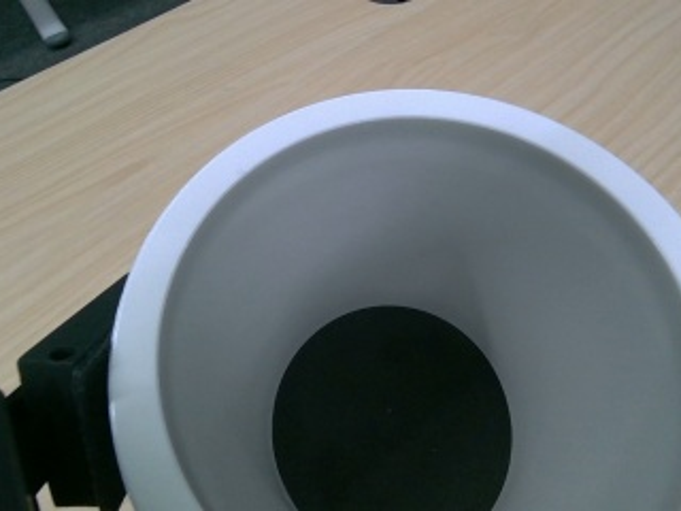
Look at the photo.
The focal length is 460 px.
How much more distant than pixel [424, 86] is pixel [84, 30]? Measure in centimeters. Answer: 113.6 cm
What's the distance to pixel [565, 33] from the camera position? Measure in centimeters. Answer: 27.8 cm
Can you tell how far pixel [96, 37] is from the camera? Measure in centimeters. Answer: 137.9 cm
Depth-wise, pixel [28, 275] or pixel [667, 35]: which comes first? Answer: pixel [28, 275]
What's the camera depth reading for pixel [220, 79]? Measure in centimeters. Answer: 27.9 cm
What is the true 3D distance from pixel [424, 86] to pixel [220, 79]? Measure in centimeters. Answer: 12.1 cm
